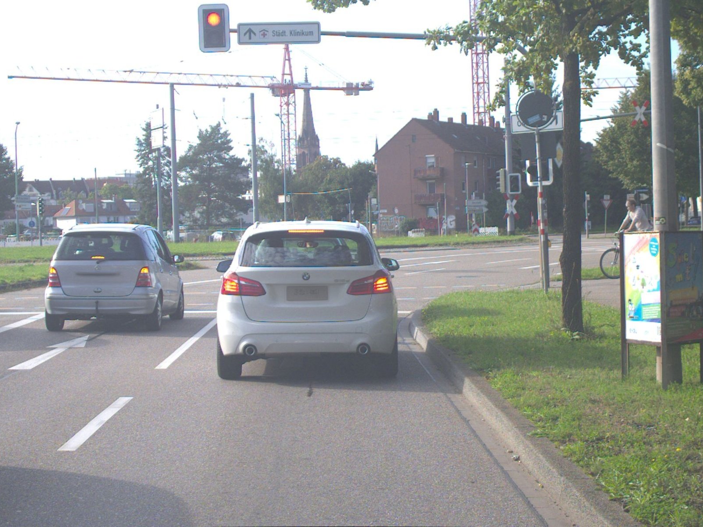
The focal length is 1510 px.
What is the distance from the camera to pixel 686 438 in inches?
366

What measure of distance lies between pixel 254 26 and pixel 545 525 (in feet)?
81.9

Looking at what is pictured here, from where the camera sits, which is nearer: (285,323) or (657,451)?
(657,451)

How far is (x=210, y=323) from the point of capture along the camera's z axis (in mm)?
23174

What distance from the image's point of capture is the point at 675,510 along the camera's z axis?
725 cm

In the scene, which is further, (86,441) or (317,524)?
(86,441)

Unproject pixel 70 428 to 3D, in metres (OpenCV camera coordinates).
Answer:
(-2.12, 1.24, 11.34)

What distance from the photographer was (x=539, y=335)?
16938 millimetres

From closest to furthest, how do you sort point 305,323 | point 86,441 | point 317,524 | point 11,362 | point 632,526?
point 632,526 → point 317,524 → point 86,441 → point 305,323 → point 11,362

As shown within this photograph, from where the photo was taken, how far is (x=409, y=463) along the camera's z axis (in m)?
9.78

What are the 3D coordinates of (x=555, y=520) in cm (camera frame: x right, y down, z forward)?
(106, 132, 783)

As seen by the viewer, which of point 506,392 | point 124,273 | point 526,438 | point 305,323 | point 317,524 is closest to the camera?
point 317,524

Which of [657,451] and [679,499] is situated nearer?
[679,499]

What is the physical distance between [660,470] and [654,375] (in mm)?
5023

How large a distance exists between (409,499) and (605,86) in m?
10.9

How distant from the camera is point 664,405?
1089cm

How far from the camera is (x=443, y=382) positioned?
47.7ft

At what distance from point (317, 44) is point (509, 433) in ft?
72.1

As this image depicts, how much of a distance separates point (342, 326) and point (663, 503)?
281 inches

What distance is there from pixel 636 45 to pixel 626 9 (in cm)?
56

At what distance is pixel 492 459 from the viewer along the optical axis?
9877 millimetres

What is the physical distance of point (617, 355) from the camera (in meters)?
14.9

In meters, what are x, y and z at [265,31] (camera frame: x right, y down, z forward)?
(-1.82, -4.87, 31.73)
